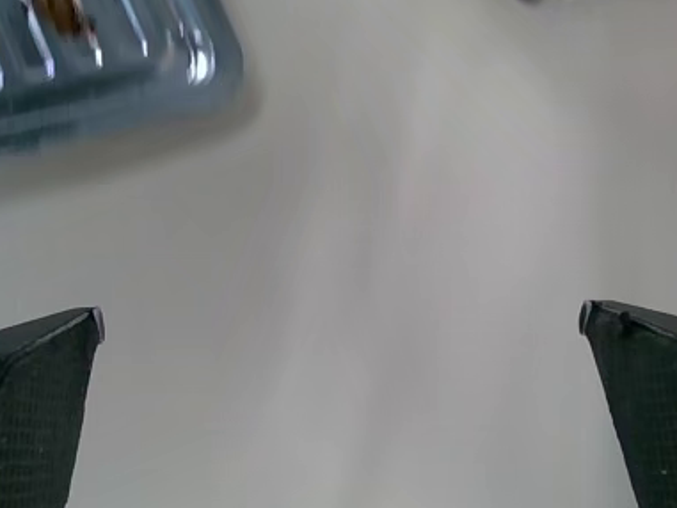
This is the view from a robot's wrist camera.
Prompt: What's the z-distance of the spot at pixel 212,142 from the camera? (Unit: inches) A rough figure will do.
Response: Depth: 7 in.

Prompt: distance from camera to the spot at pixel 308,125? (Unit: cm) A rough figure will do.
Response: Maybe 20 cm.

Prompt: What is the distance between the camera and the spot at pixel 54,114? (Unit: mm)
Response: It's roughly 178 mm from the lens.

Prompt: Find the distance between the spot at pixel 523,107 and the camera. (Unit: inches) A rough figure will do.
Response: Roughly 9 in.

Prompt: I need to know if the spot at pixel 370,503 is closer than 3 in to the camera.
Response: No.

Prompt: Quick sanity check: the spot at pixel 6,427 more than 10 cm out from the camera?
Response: No.

